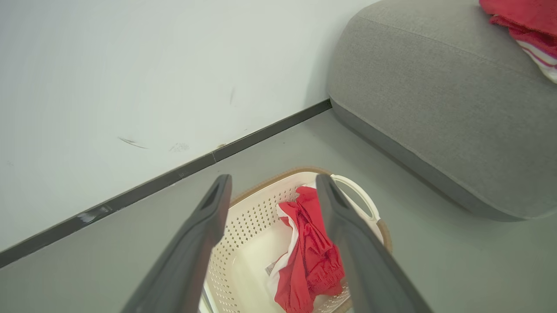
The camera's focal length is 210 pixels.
| the surface at x=147, y=49 to the surface at x=255, y=13 dist | 9 inches. |
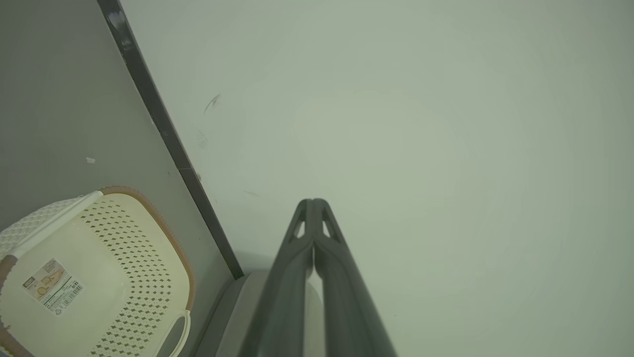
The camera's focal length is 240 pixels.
| the surface at x=564, y=148 to the surface at x=227, y=341 dist | 35 inches. |
